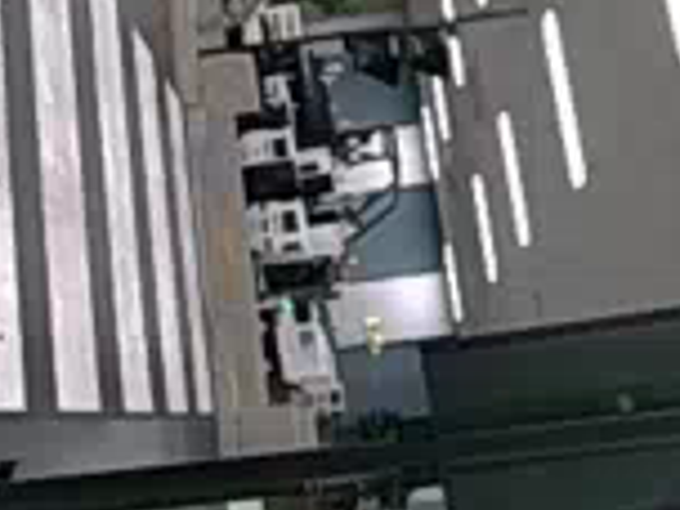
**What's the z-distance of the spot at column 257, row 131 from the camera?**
about 9.724 m

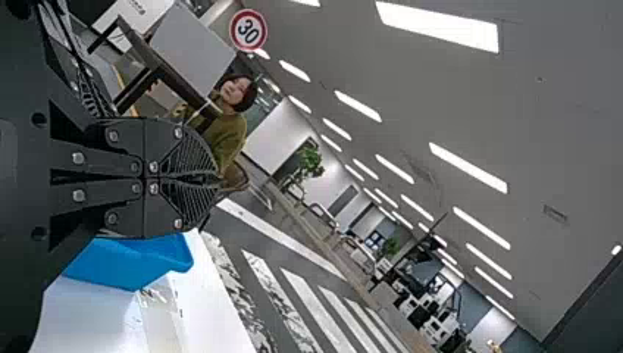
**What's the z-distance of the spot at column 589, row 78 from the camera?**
about 2.160 m

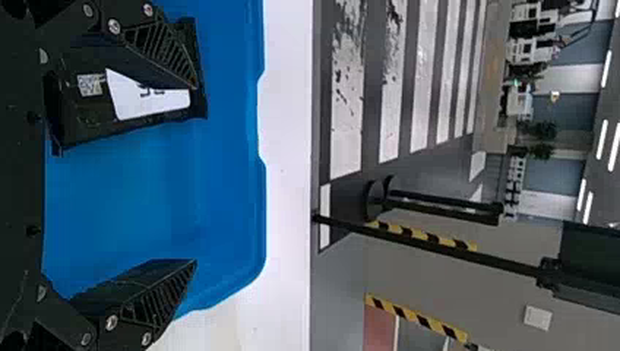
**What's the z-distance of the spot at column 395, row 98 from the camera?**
about 2.674 m

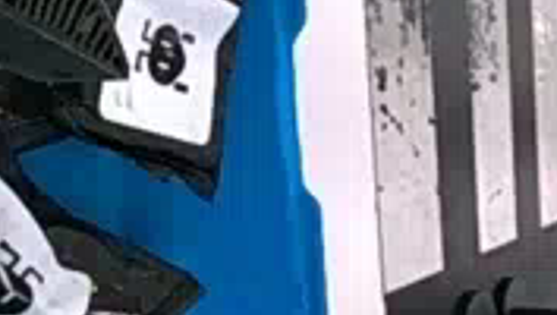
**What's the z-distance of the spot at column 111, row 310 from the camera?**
about 0.271 m

